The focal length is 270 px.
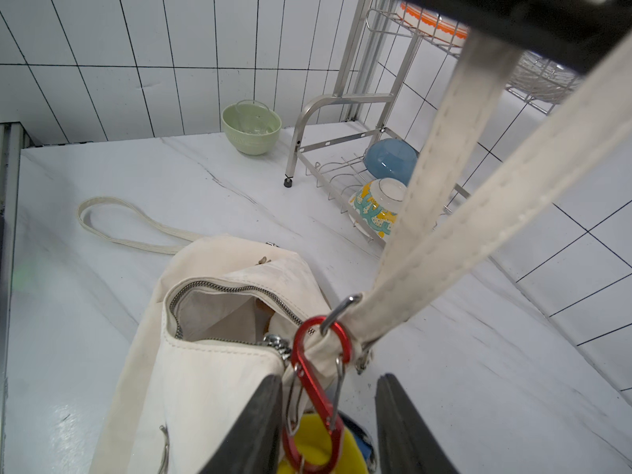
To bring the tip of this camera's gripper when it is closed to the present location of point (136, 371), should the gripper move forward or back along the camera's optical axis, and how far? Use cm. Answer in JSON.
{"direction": "forward", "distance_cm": 17.5}

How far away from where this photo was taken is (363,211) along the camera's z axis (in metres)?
0.411

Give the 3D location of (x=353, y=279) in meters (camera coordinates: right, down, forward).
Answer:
(0.061, 0.064, 0.426)

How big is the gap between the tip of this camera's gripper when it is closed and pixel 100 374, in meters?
0.314

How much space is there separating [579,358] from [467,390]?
24.3 centimetres

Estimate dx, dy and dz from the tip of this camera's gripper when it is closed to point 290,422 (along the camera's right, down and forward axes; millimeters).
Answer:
(-15, 18, 11)

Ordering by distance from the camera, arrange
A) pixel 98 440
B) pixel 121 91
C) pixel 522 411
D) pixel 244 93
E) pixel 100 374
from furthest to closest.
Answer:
pixel 244 93 → pixel 121 91 → pixel 522 411 → pixel 100 374 → pixel 98 440

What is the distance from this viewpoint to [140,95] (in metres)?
0.529

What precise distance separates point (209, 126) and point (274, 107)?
6.46 inches

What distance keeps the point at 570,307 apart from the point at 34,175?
0.909 m

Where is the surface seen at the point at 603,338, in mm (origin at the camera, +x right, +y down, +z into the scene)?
(488, 161, 424)

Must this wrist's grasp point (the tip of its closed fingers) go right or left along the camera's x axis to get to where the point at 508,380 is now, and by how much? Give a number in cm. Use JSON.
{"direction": "right", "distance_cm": 27.5}

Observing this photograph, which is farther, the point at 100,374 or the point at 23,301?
the point at 23,301

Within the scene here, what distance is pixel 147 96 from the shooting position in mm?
534

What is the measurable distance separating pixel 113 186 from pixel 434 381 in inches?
21.93

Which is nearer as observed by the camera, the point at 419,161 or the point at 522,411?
the point at 419,161

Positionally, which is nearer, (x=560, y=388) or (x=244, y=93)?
(x=560, y=388)

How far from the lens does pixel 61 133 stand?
51.2cm

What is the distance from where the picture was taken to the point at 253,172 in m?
0.531

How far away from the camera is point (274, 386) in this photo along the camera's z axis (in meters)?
0.085

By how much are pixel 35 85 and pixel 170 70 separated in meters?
0.201

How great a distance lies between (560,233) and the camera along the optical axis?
44.6 centimetres

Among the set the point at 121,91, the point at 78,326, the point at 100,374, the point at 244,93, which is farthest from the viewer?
the point at 244,93

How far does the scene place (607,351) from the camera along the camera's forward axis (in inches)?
16.66

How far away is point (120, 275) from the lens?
35.7cm

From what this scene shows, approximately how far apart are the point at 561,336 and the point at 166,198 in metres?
0.707

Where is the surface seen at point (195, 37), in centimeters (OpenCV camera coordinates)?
(-22.2, -34.4, 50.2)
